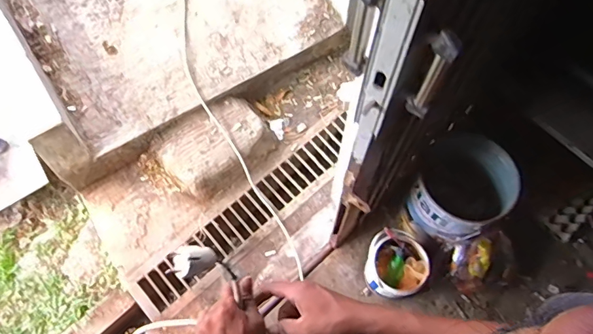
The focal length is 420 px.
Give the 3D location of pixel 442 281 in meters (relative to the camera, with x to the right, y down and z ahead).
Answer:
(0.481, 0.378, 1.392)

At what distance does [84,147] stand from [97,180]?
0.188 metres

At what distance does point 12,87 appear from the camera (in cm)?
148.0

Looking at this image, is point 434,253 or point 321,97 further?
point 321,97

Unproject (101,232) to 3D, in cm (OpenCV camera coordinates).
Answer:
(-70.9, 23.7, 154.1)

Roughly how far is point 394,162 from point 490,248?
1.614 feet

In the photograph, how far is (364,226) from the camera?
151.8cm

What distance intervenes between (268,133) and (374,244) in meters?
0.617

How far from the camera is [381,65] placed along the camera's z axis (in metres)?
0.575

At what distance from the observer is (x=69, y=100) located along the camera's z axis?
5.010 ft

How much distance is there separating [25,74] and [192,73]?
556mm

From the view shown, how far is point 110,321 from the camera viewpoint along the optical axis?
1606 millimetres

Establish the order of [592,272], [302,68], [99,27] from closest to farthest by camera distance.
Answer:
[592,272] → [99,27] → [302,68]

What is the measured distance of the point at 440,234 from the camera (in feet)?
4.267

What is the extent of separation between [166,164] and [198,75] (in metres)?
0.365

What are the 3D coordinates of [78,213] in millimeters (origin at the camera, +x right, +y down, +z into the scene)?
(-913, 194, 1776)

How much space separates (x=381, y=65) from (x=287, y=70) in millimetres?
1275

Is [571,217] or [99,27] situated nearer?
[571,217]

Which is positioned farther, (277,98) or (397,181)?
(277,98)

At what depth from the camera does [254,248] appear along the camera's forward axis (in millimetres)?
1538

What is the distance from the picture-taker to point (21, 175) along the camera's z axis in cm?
176.7

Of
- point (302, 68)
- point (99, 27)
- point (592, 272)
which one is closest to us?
point (592, 272)

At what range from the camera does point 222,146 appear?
5.238 feet
